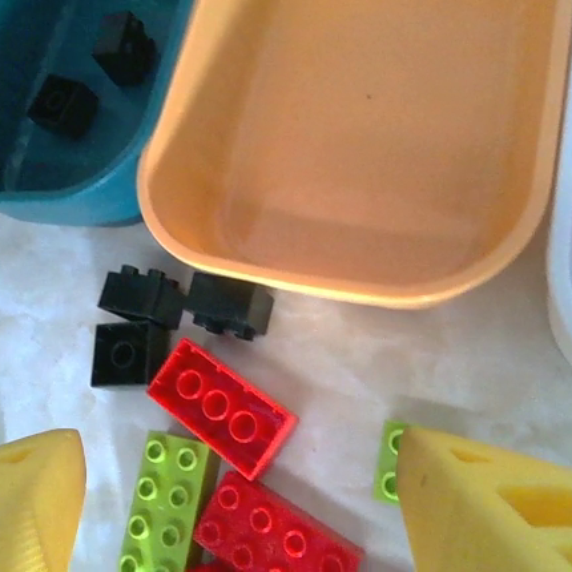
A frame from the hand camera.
Would the lime brick at pixel 177,475 have to shift left in the image to move horizontally toward the small black plastic brick at pixel 65,107?
Yes.
If the arms must not cross, with one working from the image's left and the other from its right, which object goes to the left arm, the small black plastic brick at pixel 65,107 or the red lego at pixel 245,426?
The small black plastic brick.
Rotating the picture 90 degrees counterclockwise, which would sit farther left, the small black plastic brick at pixel 65,107 or the lime brick at pixel 177,475?
The small black plastic brick.
